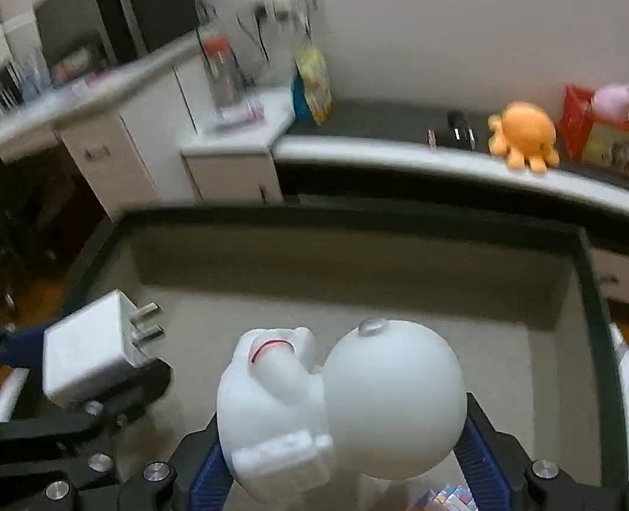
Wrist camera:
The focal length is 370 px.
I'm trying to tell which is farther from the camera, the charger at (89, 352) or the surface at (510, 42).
the surface at (510, 42)

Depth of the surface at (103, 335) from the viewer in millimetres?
134 mm

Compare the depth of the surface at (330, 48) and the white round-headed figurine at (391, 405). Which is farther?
the surface at (330, 48)

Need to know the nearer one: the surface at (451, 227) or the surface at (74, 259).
the surface at (451, 227)

